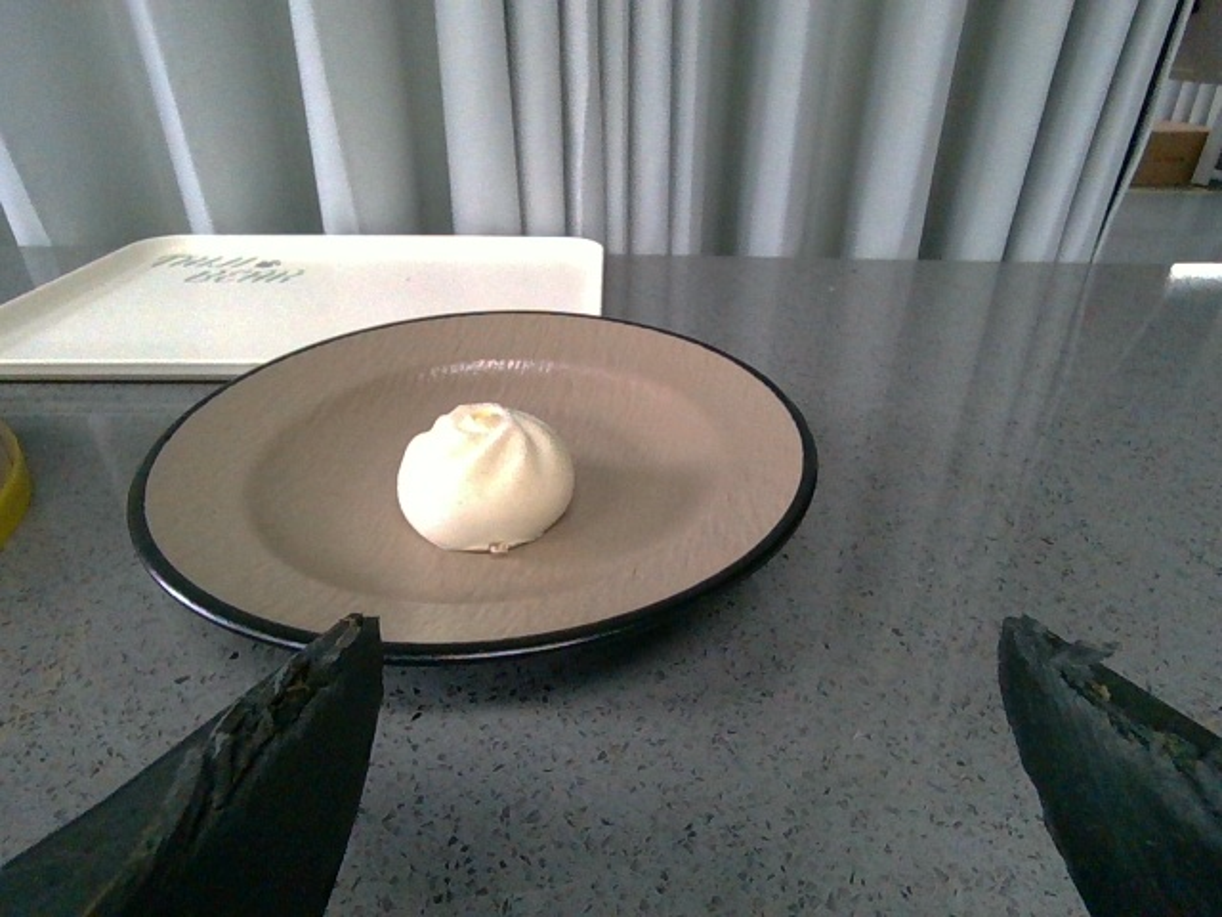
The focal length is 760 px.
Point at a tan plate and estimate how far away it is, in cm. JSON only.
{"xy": [688, 423], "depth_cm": 30.1}
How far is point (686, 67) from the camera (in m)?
0.577
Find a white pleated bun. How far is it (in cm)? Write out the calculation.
Pixel: (487, 480)
Opposite edges: (398, 478), (573, 478)
Span in the image = 573 - 398 = 175 px
True span ≈ 5.7 cm
Distance = focal length × true span / span in the image = 760 × 5.7 / 175 = 24.8 cm
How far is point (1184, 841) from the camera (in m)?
0.071
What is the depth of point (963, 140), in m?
0.627
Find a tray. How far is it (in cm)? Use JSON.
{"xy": [231, 308], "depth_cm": 52.4}
